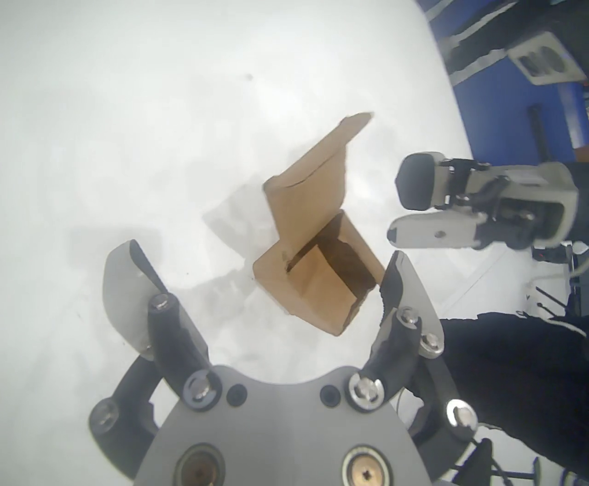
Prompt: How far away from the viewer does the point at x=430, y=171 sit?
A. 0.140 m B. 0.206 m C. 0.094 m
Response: B. 0.206 m

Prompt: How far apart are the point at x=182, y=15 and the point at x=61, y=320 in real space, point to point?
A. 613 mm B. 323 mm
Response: B. 323 mm

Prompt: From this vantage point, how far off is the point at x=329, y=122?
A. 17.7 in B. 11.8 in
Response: B. 11.8 in

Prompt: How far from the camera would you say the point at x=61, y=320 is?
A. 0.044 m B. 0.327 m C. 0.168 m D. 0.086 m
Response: C. 0.168 m

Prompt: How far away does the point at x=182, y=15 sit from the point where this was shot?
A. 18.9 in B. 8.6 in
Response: B. 8.6 in

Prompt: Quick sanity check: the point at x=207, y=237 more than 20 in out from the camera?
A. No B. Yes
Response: A. No

